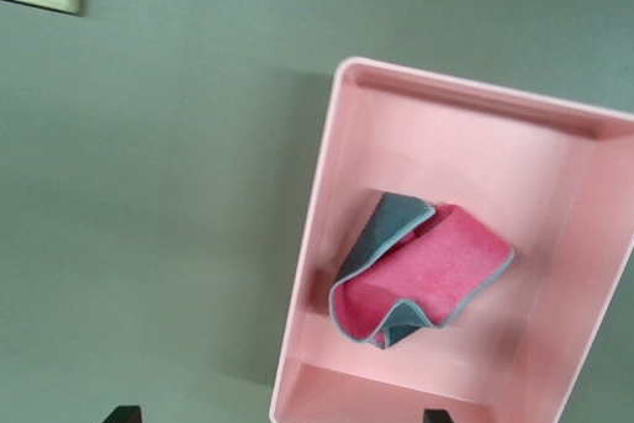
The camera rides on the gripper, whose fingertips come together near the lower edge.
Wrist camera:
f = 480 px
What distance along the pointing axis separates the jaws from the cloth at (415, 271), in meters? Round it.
Still 0.28 meters.
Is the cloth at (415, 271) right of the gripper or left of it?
Right for the cloth at (415, 271).
